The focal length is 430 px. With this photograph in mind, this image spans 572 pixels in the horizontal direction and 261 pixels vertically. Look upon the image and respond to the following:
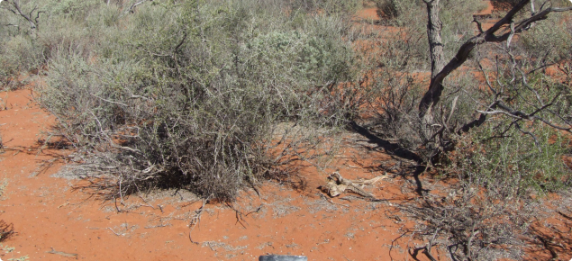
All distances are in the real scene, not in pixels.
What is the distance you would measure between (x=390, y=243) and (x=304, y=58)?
4.02m

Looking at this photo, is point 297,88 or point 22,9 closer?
point 297,88

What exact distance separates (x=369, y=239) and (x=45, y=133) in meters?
5.56

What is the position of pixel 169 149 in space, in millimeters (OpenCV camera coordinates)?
(-1474, 246, 5391)

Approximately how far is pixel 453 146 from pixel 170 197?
3802mm

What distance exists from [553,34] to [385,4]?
302 inches

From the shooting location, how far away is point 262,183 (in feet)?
18.7

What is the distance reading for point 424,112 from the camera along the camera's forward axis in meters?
6.63

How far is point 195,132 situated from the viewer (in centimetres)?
502

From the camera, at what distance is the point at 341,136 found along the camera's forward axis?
6.57m

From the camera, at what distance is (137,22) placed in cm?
1139

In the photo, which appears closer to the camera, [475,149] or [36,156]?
[475,149]

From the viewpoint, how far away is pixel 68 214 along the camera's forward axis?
5035 mm

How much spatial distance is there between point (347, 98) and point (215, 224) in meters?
3.88

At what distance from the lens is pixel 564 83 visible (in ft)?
21.3

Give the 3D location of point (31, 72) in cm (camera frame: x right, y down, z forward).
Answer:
(-646, -148, 1080)

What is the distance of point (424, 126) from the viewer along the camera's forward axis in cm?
630

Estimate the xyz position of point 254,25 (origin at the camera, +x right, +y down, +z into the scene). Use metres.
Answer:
(-0.45, -1.49, 6.02)

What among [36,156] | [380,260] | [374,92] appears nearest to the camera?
[380,260]

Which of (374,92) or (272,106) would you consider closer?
(272,106)

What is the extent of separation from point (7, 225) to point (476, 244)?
5142mm

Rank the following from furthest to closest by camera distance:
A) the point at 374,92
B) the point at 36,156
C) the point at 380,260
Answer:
the point at 374,92 > the point at 36,156 > the point at 380,260

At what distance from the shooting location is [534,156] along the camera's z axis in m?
4.84
